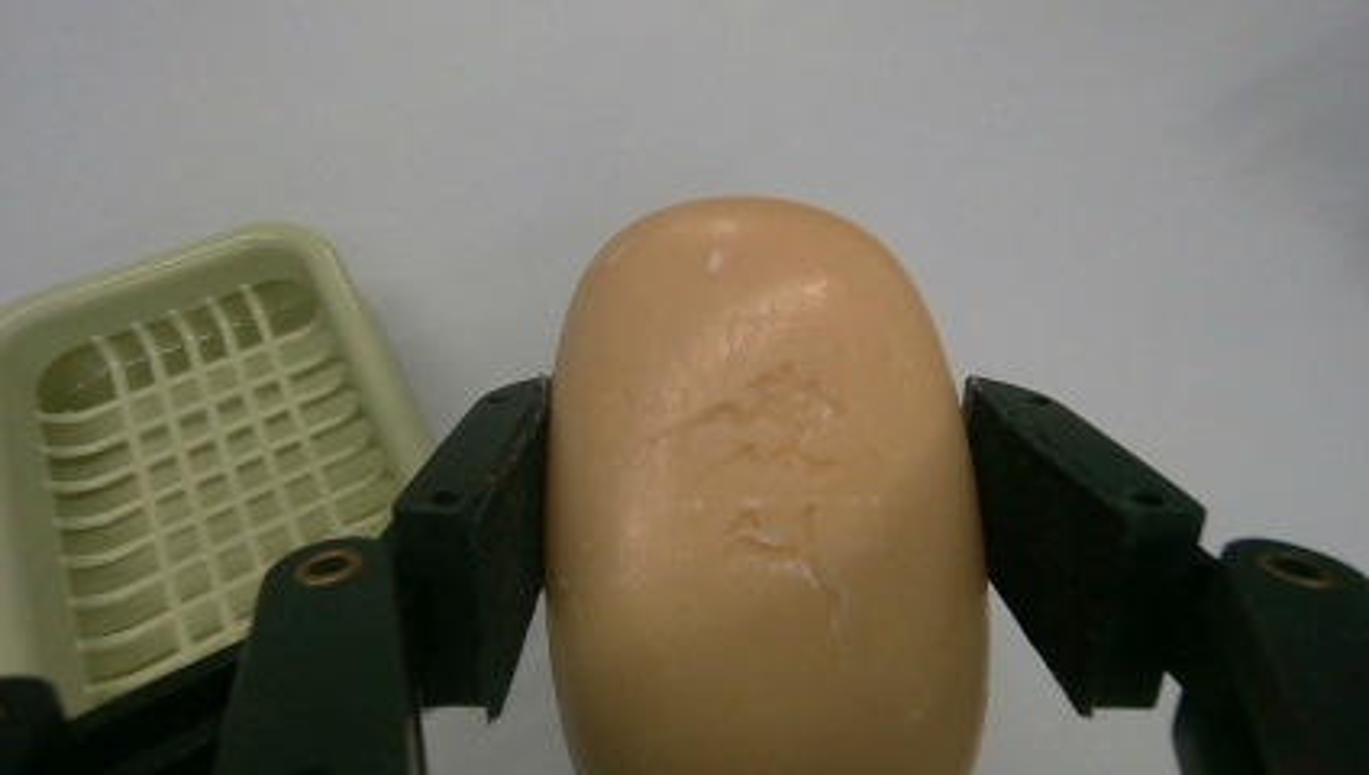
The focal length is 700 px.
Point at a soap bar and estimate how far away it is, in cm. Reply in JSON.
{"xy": [766, 621], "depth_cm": 7.4}
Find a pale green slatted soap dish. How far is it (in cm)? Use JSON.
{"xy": [214, 440], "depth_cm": 16.8}
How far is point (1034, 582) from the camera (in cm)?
8.0
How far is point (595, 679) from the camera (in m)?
0.076
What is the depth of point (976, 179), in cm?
25.5
